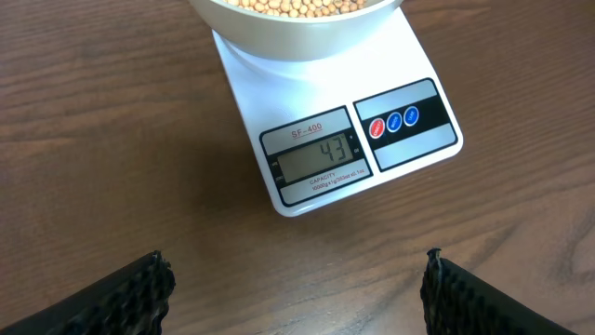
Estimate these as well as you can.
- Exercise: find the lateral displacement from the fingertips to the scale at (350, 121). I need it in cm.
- 3.7 cm to the right
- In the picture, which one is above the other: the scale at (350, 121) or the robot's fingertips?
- the scale at (350, 121)
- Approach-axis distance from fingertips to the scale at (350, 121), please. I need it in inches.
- 5.6 in
